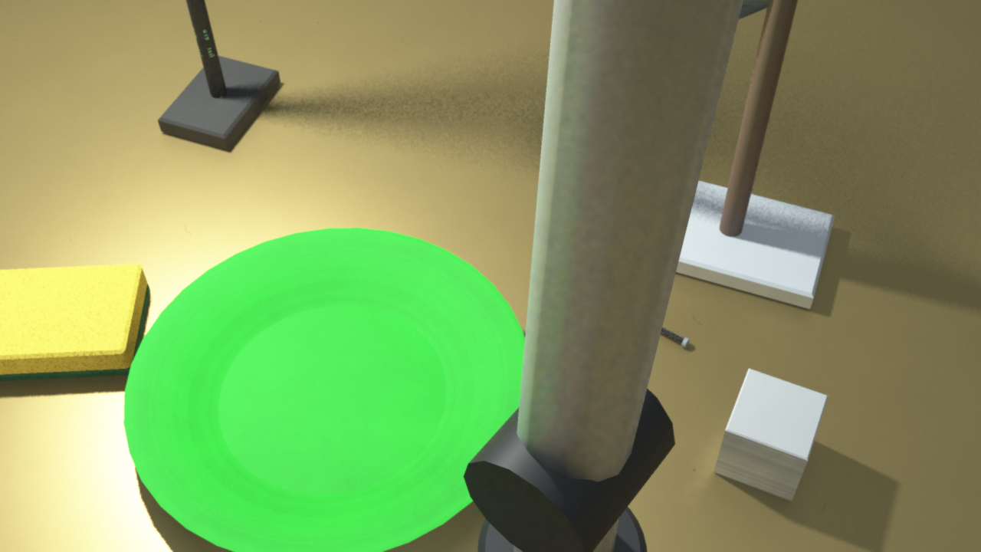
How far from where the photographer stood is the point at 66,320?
68.8cm

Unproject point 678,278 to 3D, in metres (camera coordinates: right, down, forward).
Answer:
(0.125, 0.002, 0.738)

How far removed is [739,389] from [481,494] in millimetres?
236

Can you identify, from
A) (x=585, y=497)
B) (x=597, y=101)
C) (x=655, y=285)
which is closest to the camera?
(x=597, y=101)

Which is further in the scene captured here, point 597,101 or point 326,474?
point 326,474

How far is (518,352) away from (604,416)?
241 mm

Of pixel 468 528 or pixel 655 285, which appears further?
pixel 468 528

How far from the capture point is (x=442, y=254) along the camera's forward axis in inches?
28.49

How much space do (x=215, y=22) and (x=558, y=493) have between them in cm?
60.4

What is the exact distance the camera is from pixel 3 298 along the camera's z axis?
69.9cm

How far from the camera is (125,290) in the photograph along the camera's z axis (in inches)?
27.65

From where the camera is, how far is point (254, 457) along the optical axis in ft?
2.123

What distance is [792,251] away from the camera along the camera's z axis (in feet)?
2.404

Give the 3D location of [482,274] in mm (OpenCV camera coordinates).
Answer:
(-5, -1, 742)

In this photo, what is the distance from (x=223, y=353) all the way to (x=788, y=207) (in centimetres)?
38.8

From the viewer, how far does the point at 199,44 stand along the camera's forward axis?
80.0cm

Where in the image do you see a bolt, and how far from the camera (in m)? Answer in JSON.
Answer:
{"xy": [676, 337], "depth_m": 0.701}

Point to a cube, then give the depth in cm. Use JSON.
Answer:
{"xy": [770, 434], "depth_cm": 60.5}

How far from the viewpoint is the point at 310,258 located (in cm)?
73.0
